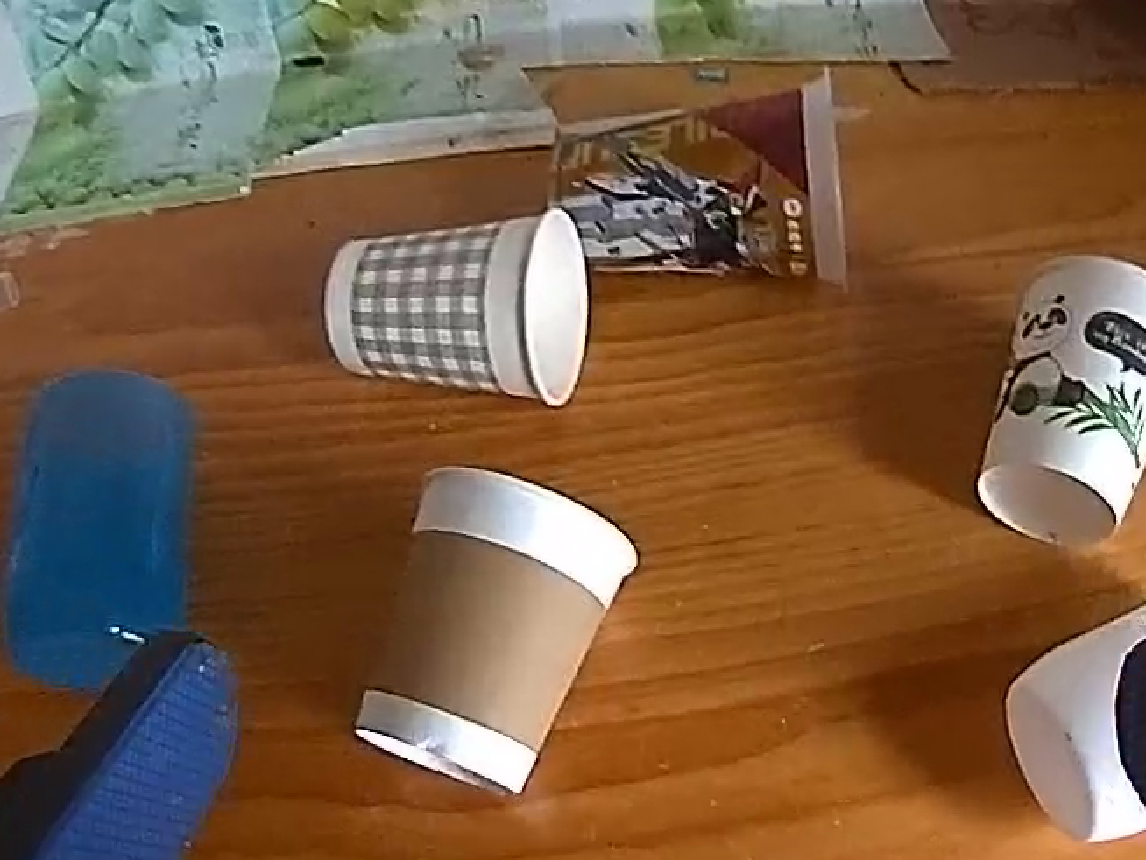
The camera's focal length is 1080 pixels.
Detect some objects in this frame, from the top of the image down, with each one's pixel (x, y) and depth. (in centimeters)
- checkered paper cup: [493, 307], 36.5 cm
- blue plastic cup: [95, 566], 30.6 cm
- brown paper cup: [509, 582], 29.5 cm

